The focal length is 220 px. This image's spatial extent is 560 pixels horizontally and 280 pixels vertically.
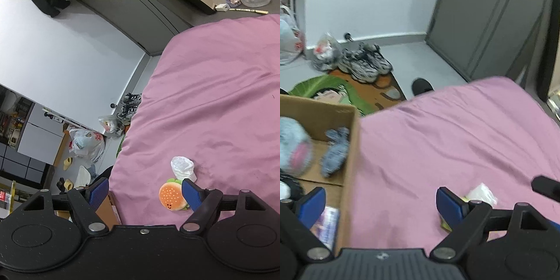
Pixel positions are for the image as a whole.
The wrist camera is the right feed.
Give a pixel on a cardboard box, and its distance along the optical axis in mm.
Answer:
(352, 148), 225 mm

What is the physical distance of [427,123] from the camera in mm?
392

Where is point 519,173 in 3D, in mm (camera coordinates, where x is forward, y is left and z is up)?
(386, -196, -63)

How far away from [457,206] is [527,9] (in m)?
1.160

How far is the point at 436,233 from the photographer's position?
0.290m

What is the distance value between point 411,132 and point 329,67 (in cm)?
88.6

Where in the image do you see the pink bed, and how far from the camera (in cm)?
(456,134), 39.9 cm

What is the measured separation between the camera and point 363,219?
274 millimetres

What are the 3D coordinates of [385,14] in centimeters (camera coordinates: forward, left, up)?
(116.9, 18.6, 77.9)

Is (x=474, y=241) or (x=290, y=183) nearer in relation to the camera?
(x=474, y=241)

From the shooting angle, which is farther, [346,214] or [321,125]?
[321,125]

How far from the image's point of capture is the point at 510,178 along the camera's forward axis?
38.1cm

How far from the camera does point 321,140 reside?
0.996 feet

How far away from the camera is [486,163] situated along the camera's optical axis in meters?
0.385

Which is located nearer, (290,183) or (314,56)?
(290,183)

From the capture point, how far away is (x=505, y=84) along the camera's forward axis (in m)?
0.570

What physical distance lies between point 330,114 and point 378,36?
120.5 centimetres

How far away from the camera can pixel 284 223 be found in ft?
0.217

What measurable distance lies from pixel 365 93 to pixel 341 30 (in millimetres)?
445

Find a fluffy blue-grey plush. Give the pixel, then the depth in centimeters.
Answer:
[280,142], 22.4 centimeters

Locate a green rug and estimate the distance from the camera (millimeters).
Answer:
(338,94), 972 millimeters
